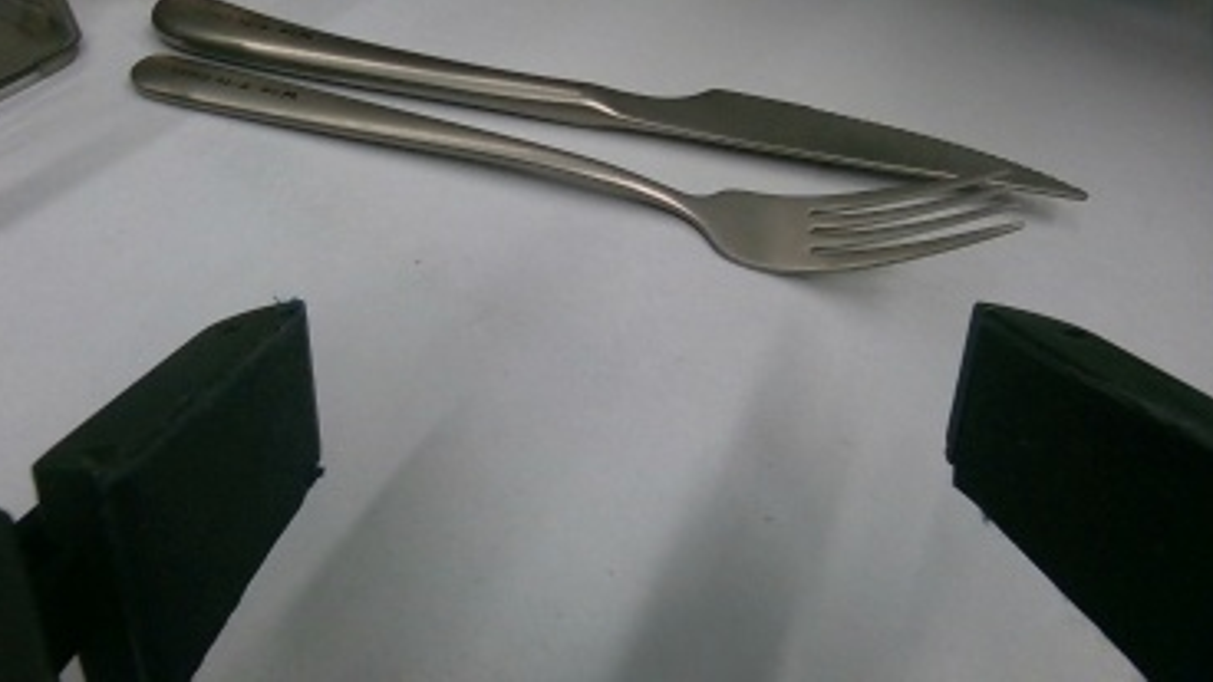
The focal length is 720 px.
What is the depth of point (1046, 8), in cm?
25.5
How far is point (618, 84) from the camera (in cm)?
19.0
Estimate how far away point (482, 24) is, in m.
0.196
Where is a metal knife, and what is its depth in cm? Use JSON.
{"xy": [209, 28], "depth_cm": 16.9}
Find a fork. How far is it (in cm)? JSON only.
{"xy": [891, 225], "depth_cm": 17.0}
